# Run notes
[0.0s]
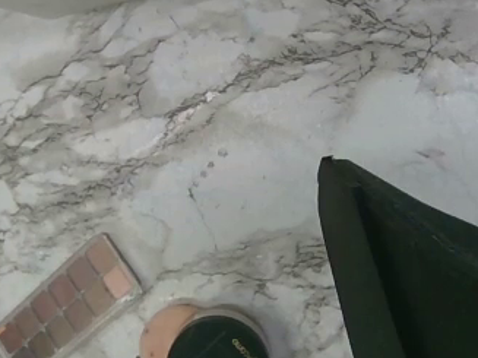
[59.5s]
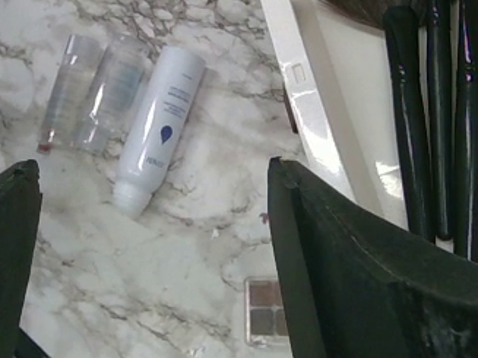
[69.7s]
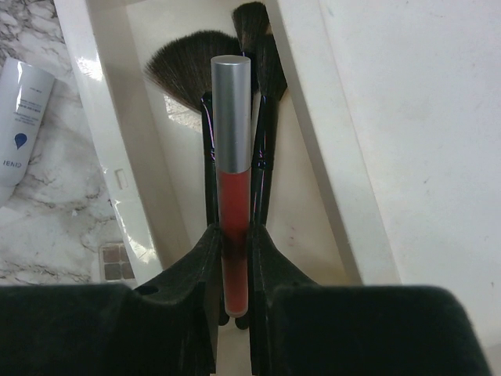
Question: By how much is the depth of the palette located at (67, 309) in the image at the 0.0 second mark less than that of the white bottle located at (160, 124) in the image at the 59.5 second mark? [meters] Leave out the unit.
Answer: 0.096

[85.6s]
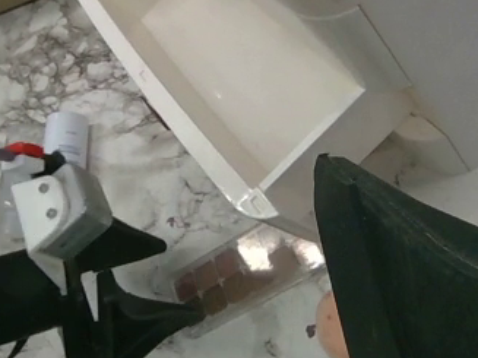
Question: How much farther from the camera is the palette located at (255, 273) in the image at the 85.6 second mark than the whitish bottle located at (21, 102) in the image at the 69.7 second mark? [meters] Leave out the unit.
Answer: 0.127

